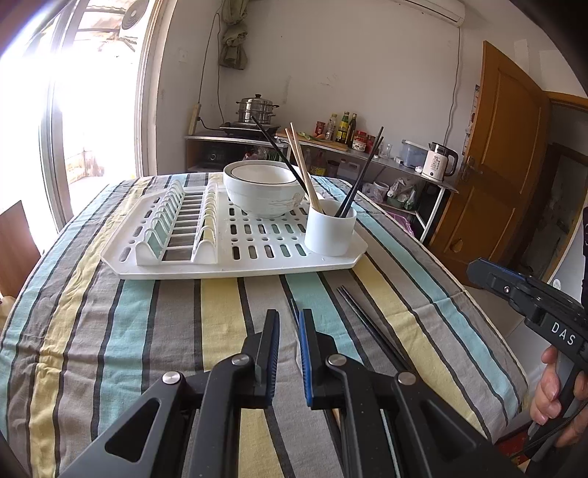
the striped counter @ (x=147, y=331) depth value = 0.184 m.
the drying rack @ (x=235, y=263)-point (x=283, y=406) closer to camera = Point (x=283, y=406).
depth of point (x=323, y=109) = 1.443 m.
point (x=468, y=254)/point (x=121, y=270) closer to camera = Point (x=121, y=270).
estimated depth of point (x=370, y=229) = 0.442 m.
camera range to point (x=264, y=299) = 0.250 m.
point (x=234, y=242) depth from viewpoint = 0.320 m.
